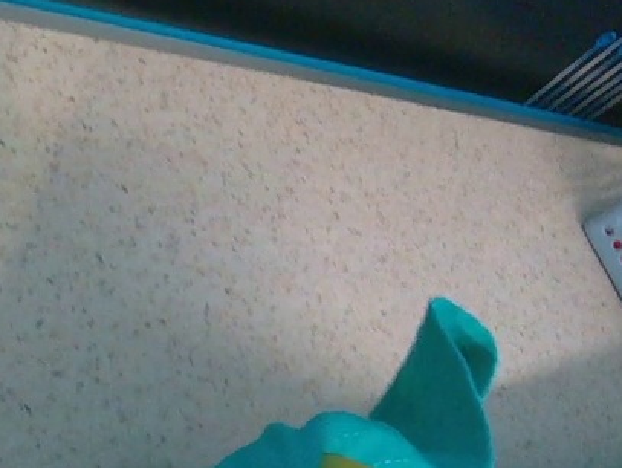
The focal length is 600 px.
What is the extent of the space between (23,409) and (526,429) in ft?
1.06

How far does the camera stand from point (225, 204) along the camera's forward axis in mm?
361

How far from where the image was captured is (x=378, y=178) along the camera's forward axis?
1.458ft

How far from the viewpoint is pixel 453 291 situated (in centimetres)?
43.2

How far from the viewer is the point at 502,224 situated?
0.50 m

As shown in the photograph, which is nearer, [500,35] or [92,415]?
[92,415]

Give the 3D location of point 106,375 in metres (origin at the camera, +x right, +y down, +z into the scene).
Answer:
(-0.099, 0.068, 0.279)

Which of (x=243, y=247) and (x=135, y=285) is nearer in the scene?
(x=135, y=285)

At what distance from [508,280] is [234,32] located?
0.919ft

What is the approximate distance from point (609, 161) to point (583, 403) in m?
0.31

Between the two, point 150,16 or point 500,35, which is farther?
point 500,35

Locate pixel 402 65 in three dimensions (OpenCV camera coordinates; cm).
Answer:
(7.8, -14.3, 51.9)

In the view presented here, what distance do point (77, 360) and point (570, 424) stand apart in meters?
0.35

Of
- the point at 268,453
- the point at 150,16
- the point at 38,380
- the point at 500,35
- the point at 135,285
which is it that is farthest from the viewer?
the point at 500,35

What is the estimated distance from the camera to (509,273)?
475mm

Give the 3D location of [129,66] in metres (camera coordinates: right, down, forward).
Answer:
(-0.113, -0.103, 0.371)

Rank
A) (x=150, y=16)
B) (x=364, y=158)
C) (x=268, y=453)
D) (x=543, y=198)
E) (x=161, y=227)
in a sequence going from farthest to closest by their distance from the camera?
(x=543, y=198)
(x=364, y=158)
(x=150, y=16)
(x=161, y=227)
(x=268, y=453)

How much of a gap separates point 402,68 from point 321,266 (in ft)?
0.75

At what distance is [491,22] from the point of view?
0.50 metres

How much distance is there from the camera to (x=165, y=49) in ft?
1.29

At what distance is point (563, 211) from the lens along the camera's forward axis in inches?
21.90

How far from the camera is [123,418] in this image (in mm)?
274

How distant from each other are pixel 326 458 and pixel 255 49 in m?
0.40
